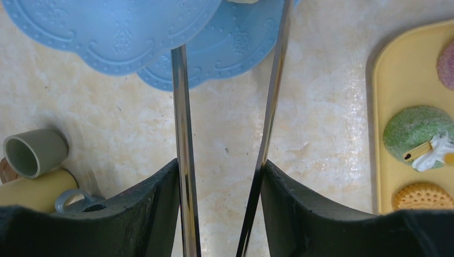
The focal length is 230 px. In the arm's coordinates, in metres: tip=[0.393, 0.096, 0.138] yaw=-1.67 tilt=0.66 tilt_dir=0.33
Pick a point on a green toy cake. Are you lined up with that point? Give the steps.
Green toy cake: pixel (423, 121)
Going straight down, the gripper lands at: (255, 120)
Gap right in the image ≈ 0.145 m
Gap up in the image ≈ 0.016 m
Image right, in the arm's axes = (cos(yaw), sin(yaw)) = (cos(-1.67), sin(-1.67)) = (-0.099, -0.995)
Image up, in the arm's axes = (-sin(yaw), cos(yaw)) = (0.995, -0.099)
Move = gap right × image right + gap up × image up = 0.145 × (-0.099, -0.995) + 0.016 × (0.995, -0.099) = (0.002, -0.146) m
Target = tip + move = (0.393, 0.096) + (0.002, -0.146) = (0.395, -0.050) m
Distance to move = √(0.002² + (-0.146)²) = 0.146 m
Lined up (within 0.02 m)? 0.146 ≥ 0.02, so no
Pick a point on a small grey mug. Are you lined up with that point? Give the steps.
Small grey mug: pixel (35, 148)
Going straight down, the gripper lands at: (255, 120)
Gap right in the image ≈ -0.293 m
Gap up in the image ≈ -0.053 m
Image right, in the arm's axes = (cos(yaw), sin(yaw)) = (cos(-1.67), sin(-1.67)) = (-0.099, -0.995)
Image up, in the arm's axes = (-sin(yaw), cos(yaw)) = (0.995, -0.099)
Move = gap right × image right + gap up × image up = -0.293 × (-0.099, -0.995) + (-0.053) × (0.995, -0.099) = (-0.024, 0.297) m
Target = tip + move = (0.393, 0.096) + (-0.024, 0.297) = (0.369, 0.393) m
Distance to move = √((-0.024)² + 0.297²) = 0.298 m
Lined up (within 0.02 m)? 0.298 ≥ 0.02, so no
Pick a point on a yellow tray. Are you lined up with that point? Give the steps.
Yellow tray: pixel (407, 85)
Going straight down, the gripper lands at: (255, 120)
Gap right in the image ≈ 0.136 m
Gap up in the image ≈ 0.045 m
Image right, in the arm's axes = (cos(yaw), sin(yaw)) = (cos(-1.67), sin(-1.67)) = (-0.099, -0.995)
Image up, in the arm's axes = (-sin(yaw), cos(yaw)) = (0.995, -0.099)
Move = gap right × image right + gap up × image up = 0.136 × (-0.099, -0.995) + 0.045 × (0.995, -0.099) = (0.031, -0.140) m
Target = tip + move = (0.393, 0.096) + (0.031, -0.140) = (0.424, -0.044) m
Distance to move = √(0.031² + (-0.140)²) = 0.143 m
Lined up (within 0.02 m)? 0.143 ≥ 0.02, so no
